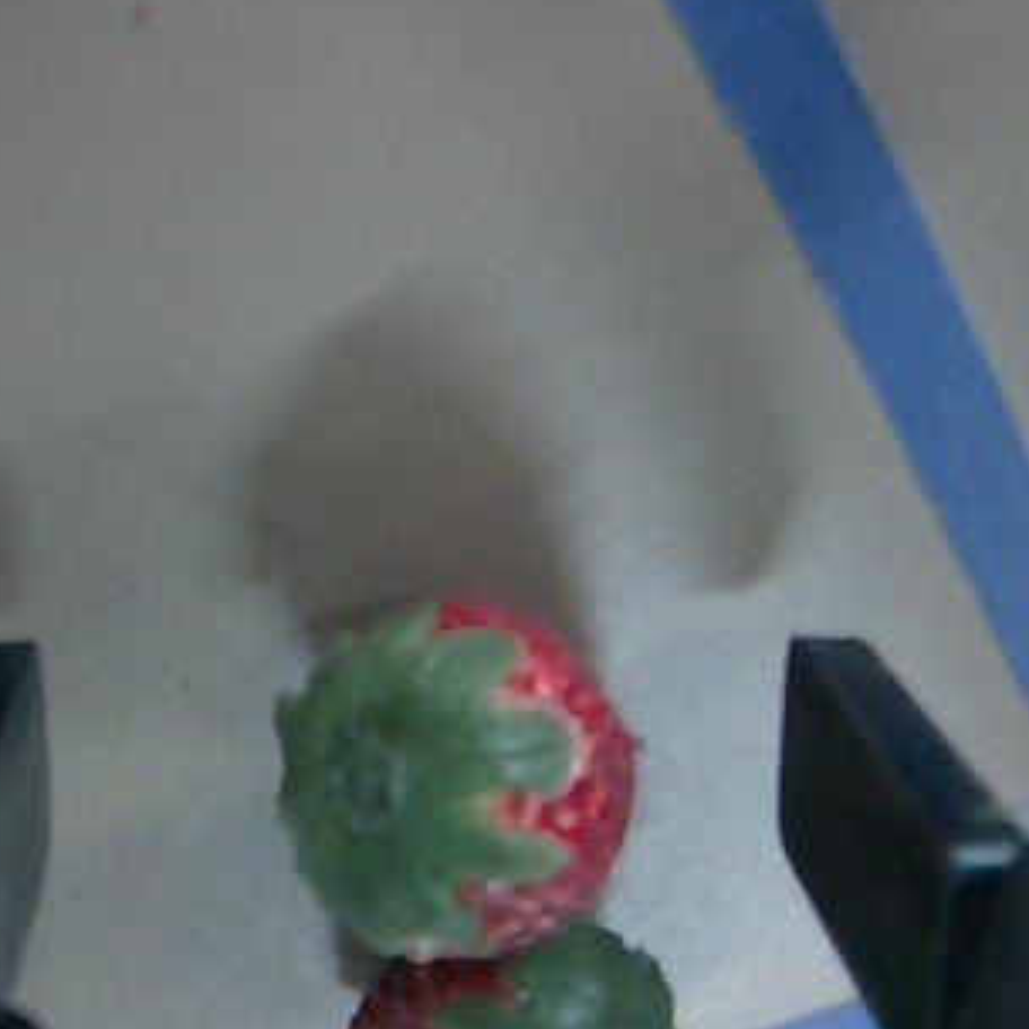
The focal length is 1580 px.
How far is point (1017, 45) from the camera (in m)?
0.124
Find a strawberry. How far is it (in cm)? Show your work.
Pixel: (462, 763)
Edge pixels: (394, 616), (520, 941)
Size in the image = sqrt((520 - 394)^2 + (941 - 616)^2) = 349 px
Physical size: about 3.0 cm
Depth = focal length * physical size / size in the image = 1580 * 3.0 / 349 = 13.6 cm
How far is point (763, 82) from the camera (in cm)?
12.5
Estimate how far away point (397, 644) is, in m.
0.136
